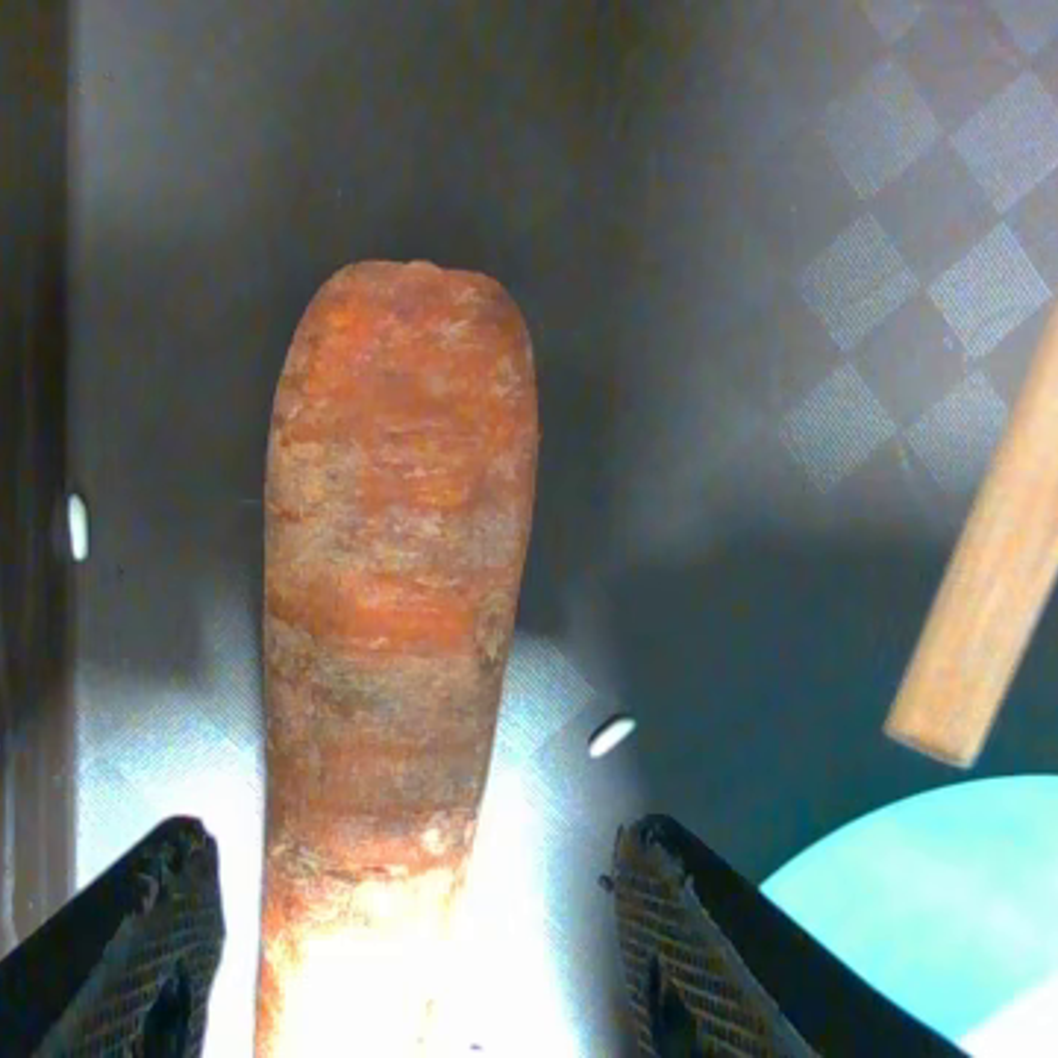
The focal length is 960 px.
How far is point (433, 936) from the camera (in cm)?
10.3
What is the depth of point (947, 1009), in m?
0.09
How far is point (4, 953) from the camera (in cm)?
11.2
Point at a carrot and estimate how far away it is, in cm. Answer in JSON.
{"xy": [407, 421], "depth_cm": 8.5}
